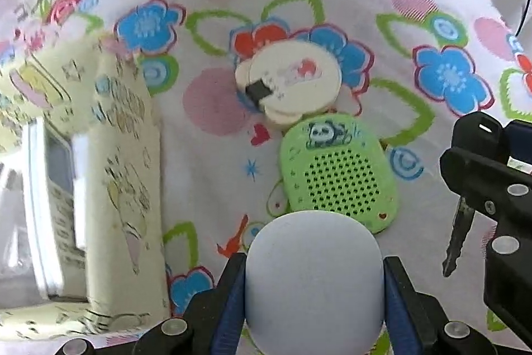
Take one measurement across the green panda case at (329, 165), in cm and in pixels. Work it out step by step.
True size ≈ 8.2 cm
Opposite edges: (280, 152), (395, 183)
Size in the image = √((395 − 280)² + (183 − 152)²) = 119 px
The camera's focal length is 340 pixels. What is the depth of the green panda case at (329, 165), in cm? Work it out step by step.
Depth = focal length × true size / size in the image = 340 × 8.2 / 119 = 23.4 cm
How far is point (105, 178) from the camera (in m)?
0.129
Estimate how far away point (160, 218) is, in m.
0.215
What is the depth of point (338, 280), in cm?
10.7
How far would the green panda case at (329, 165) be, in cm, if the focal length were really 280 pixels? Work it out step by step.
Depth = focal length × true size / size in the image = 280 × 8.2 / 119 = 19.3 cm
